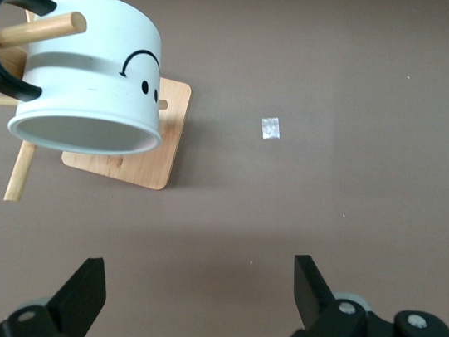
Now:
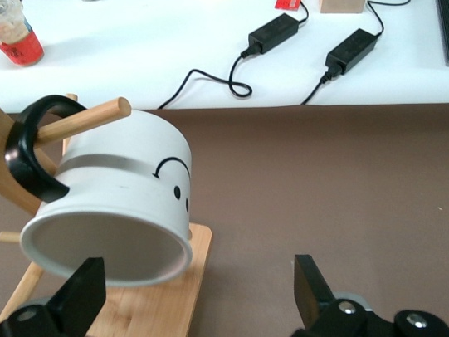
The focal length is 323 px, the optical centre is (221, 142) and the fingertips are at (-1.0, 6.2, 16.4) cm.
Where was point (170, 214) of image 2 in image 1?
[139, 110]
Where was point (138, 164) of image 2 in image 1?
[104, 64]
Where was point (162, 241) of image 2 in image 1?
[134, 131]
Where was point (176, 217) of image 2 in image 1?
[145, 112]
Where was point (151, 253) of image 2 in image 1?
[128, 133]
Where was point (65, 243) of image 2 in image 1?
[50, 127]
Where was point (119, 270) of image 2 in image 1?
[101, 143]
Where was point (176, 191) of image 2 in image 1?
[144, 86]
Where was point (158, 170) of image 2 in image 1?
[125, 68]
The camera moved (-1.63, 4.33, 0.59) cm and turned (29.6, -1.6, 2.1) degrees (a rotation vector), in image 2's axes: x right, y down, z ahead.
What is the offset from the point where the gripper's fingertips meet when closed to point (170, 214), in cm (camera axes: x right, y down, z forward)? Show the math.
Match in image 1: (139, 110)
Lens distortion: small
Without the rotation = (139, 110) rotated by (-29.6, 1.6, -2.1) degrees = (144, 288)
Parallax in y = 288 - 214 = 74 px
Pixels from centre = 288 - 142 = 146 px
Depth = (focal length * move down - pixels from centre * move ahead) / parallax = (323 * 4.33 - 146 * 0.59) / 74 = (1398.59 - 86.14) / 74 = 1312.45 / 74 = 17.7 cm
Right of the camera = (x - centre x) * depth / focal length = (170 - 221) * 17.7 / 323 = -2.8 cm
Down from the camera = (y - centre y) * depth / focal length = (214 - 142) * 17.7 / 323 = 3.9 cm
From the fingertips = (right, down, depth) - fingertips = (-2.8, 3.9, 17.7) - (-1.0, 6.2, 16.4) = (-1.8, -2.3, 1.3) cm
If I closed now, would that point be between the fingertips? no
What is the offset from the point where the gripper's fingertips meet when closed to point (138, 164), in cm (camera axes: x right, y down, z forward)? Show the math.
Match in image 1: (104, 64)
Lens distortion: small
Without the rotation = (104, 64) rotated by (-29.6, 1.6, -2.1) degrees = (113, 239)
Parallax in y = 239 - 164 = 75 px
Pixels from centre = 239 - 142 = 97 px
Depth = (focal length * move down - pixels from centre * move ahead) / parallax = (323 * 4.33 - 97 * 0.59) / 75 = (1398.59 - 57.23) / 75 = 1341.36 / 75 = 17.9 cm
Right of the camera = (x - centre x) * depth / focal length = (138 - 221) * 17.9 / 323 = -4.6 cm
Down from the camera = (y - centre y) * depth / focal length = (164 - 142) * 17.9 / 323 = 1.2 cm
From the fingertips = (right, down, depth) - fingertips = (-4.6, 1.2, 17.9) - (-1.0, 6.2, 16.4) = (-3.6, -5.0, 1.5) cm
If I closed now, would that point be between the fingertips? no
